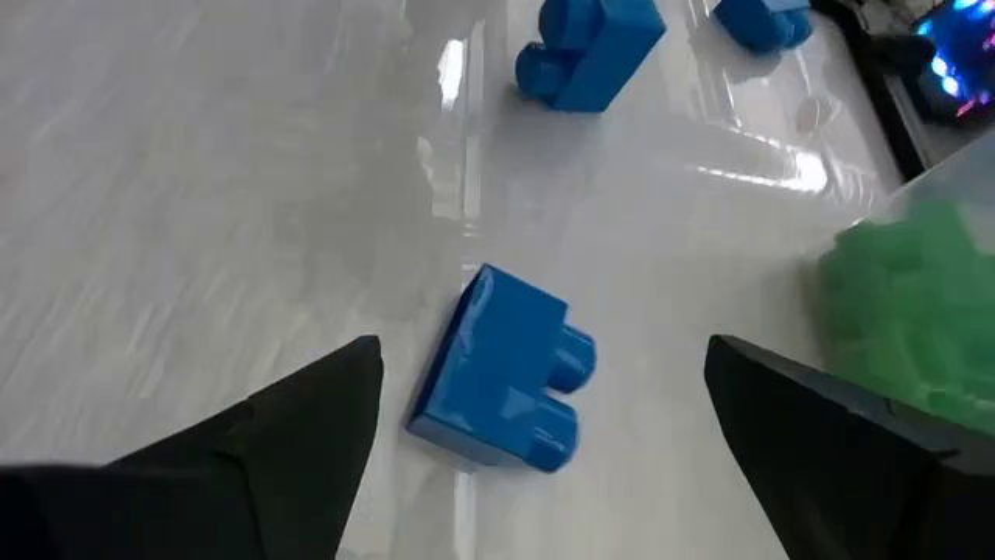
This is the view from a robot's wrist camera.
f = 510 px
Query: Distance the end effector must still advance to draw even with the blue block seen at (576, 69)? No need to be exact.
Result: 19 cm
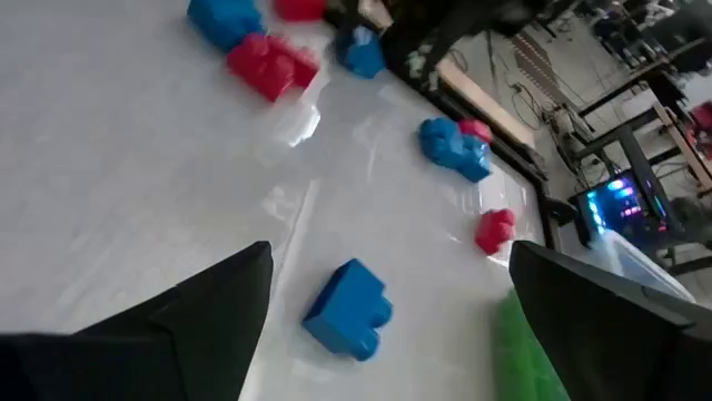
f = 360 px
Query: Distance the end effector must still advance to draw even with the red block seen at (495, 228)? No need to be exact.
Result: 33 cm
